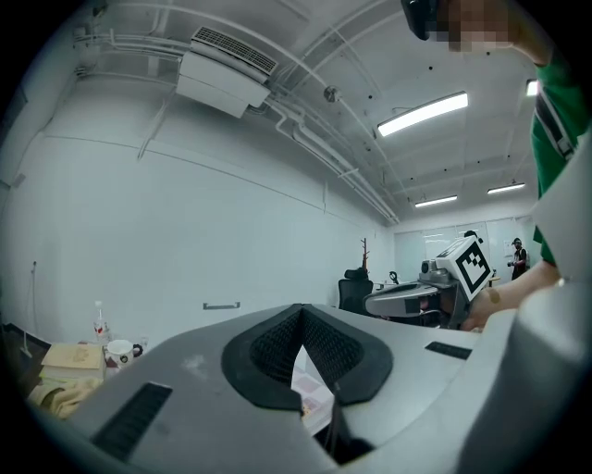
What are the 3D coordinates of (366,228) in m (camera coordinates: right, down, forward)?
(1.849, -0.235, 3.599)

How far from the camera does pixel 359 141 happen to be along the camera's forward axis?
2.537m

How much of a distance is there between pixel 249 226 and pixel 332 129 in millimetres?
1916

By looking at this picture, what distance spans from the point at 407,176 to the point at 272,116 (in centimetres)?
392.7

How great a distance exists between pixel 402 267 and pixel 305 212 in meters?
4.364

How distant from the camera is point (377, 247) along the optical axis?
4.004 meters

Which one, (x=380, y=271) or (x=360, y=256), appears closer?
(x=360, y=256)

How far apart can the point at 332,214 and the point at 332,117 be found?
1.774m

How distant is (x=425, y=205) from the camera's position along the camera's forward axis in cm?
378.9

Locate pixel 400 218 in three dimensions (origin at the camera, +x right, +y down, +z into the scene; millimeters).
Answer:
(3770, -703, 4546)

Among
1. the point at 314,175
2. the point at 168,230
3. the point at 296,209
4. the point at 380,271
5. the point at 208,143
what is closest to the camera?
the point at 168,230

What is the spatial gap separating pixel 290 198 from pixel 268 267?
1.009 metres

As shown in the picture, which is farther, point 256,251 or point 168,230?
point 256,251

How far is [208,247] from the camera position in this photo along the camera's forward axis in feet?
3.958

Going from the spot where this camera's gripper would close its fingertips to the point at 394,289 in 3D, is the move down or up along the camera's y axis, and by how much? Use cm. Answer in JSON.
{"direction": "down", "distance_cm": 3.7}

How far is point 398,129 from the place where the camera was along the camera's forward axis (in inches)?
48.88

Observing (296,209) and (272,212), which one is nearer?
(272,212)

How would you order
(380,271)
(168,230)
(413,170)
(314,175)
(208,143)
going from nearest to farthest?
(168,230) → (208,143) → (314,175) → (413,170) → (380,271)

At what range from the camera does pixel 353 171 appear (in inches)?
82.78

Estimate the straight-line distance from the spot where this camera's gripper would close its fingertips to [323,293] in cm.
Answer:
226.1

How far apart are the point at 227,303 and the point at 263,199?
4.411 feet

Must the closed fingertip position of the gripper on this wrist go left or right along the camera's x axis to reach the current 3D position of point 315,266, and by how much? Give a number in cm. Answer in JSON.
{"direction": "right", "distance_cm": 25.3}

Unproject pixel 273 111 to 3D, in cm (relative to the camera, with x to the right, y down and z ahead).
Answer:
(-38.4, -188.1, 166.9)

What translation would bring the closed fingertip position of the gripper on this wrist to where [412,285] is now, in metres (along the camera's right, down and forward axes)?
(0.183, 0.029, 0.081)

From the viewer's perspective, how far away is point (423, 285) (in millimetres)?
168

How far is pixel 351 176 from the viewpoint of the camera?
7.888ft

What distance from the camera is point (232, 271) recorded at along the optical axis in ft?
4.366
